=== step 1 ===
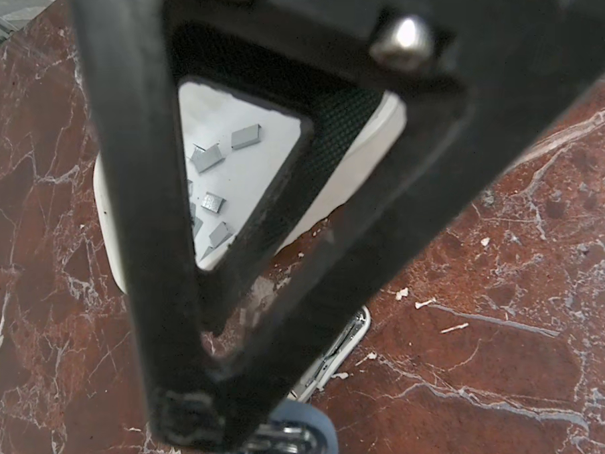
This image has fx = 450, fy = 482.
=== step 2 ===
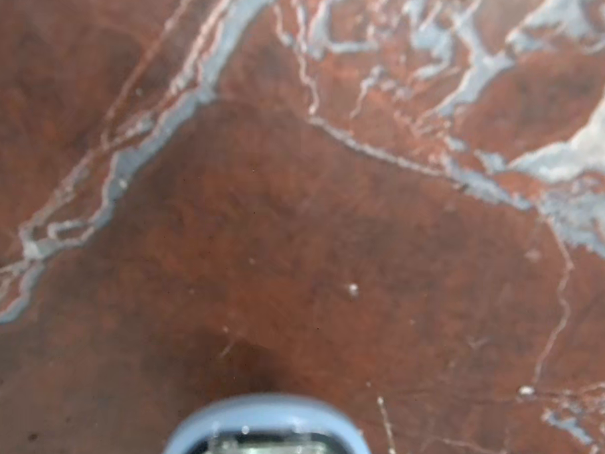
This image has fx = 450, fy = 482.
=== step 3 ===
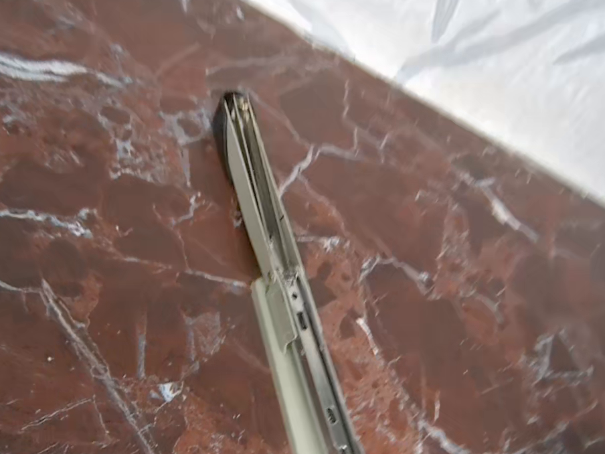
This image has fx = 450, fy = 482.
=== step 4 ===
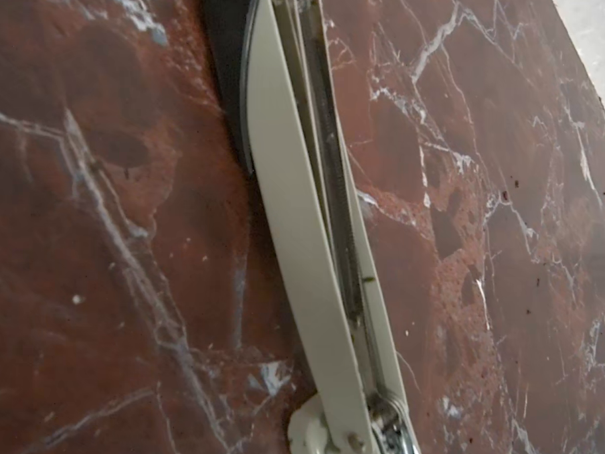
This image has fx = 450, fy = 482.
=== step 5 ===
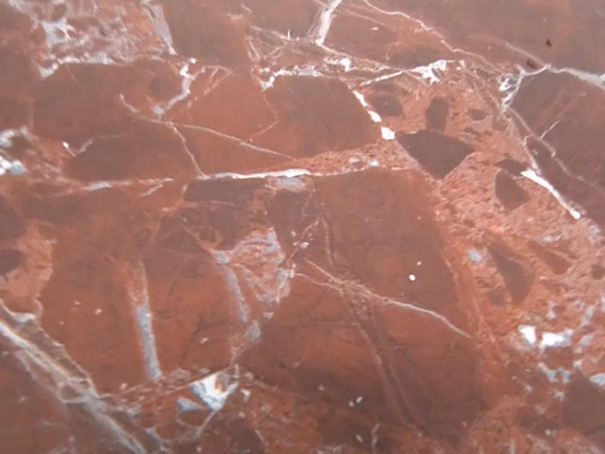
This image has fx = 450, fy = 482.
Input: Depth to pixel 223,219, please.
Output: 16.0 cm
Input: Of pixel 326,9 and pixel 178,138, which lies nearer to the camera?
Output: pixel 178,138
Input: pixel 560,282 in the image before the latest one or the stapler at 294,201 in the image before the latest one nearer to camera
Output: the stapler at 294,201 in the image before the latest one
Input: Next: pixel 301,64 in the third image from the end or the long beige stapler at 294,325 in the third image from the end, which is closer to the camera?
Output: the long beige stapler at 294,325 in the third image from the end
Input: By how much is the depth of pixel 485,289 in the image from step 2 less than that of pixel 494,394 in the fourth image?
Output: 16.8 cm
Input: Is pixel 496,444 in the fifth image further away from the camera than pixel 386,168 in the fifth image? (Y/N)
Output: N
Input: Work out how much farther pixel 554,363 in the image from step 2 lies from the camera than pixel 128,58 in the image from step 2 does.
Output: 2.4 cm
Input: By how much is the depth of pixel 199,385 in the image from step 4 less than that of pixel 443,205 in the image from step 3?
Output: 33.5 cm
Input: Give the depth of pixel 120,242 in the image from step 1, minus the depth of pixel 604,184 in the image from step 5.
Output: -14.4 cm
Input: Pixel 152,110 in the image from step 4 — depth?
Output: 12.5 cm
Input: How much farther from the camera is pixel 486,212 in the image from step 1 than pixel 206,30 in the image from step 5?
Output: 7.0 cm
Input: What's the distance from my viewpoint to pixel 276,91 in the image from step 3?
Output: 41.3 cm
